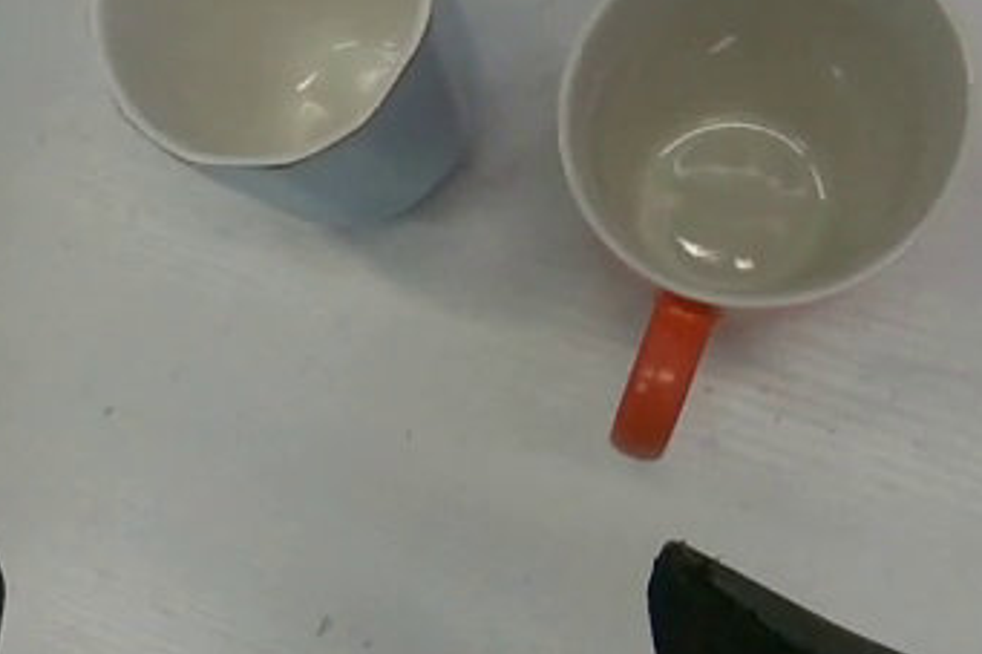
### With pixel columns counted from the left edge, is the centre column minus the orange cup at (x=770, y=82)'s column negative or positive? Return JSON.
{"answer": "negative"}

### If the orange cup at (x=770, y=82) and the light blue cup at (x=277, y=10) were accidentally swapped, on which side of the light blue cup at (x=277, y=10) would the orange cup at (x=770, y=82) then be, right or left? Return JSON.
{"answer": "left"}

